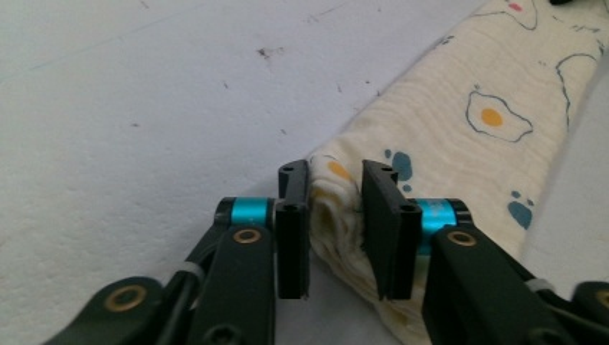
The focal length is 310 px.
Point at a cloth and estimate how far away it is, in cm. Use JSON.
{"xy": [466, 125], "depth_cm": 14.2}
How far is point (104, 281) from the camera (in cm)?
8.9
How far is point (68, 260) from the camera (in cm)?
8.9
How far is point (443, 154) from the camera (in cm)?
12.6
